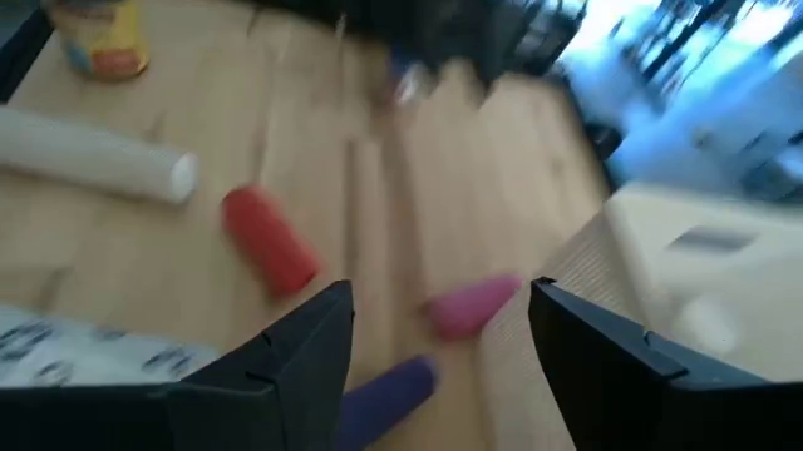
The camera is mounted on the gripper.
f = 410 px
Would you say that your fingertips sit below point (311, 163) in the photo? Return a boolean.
True
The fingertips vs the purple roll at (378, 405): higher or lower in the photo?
Higher
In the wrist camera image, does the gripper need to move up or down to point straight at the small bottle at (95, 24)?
Up
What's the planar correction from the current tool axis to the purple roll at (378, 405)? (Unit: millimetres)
Left: 35 millimetres, down: 183 millimetres
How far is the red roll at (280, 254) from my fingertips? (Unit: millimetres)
267 millimetres
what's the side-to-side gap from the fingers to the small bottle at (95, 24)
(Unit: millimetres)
Left: 302 millimetres
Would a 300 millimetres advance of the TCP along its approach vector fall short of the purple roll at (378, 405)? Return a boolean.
False
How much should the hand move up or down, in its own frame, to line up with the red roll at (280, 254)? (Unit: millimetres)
Down: 90 millimetres
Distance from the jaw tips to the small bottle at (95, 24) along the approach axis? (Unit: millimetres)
316 millimetres
